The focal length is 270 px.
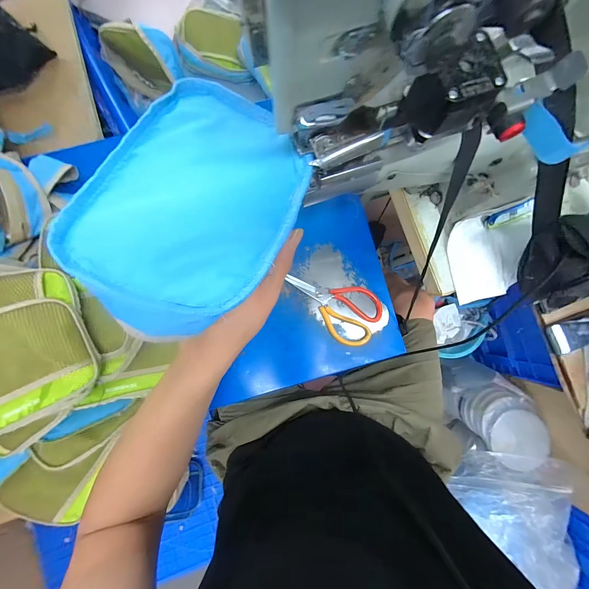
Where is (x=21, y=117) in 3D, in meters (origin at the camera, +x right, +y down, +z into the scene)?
(-0.577, -0.374, 0.560)

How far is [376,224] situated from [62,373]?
0.923m

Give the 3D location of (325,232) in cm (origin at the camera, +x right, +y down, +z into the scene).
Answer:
(6.1, -12.1, 52.0)

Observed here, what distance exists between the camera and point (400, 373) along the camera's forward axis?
0.558 m

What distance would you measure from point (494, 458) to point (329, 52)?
1.146m

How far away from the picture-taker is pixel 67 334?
34.8 cm

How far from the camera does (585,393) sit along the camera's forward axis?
65.4 centimetres

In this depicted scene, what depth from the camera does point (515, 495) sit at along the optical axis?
80.4 centimetres

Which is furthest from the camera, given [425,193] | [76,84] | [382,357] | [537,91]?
[76,84]

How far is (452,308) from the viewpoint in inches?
35.92

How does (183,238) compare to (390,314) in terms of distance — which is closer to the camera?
(183,238)

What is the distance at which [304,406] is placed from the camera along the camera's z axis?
0.492 metres

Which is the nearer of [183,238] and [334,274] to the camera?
[183,238]

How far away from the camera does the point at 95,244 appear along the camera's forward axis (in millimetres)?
178

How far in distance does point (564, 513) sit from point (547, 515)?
0.191 ft

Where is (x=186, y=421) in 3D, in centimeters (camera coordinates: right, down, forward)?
(-10.8, 12.8, 26.7)

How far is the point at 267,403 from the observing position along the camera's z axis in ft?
1.688

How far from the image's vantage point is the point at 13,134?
53.4 centimetres

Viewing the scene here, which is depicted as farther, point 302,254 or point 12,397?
point 302,254

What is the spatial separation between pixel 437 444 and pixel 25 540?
1.114 meters

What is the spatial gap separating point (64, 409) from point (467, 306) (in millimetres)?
1054

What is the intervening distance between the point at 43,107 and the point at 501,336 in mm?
1358

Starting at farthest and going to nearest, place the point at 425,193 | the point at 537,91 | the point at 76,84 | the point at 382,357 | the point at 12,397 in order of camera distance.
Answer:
the point at 76,84, the point at 382,357, the point at 425,193, the point at 12,397, the point at 537,91
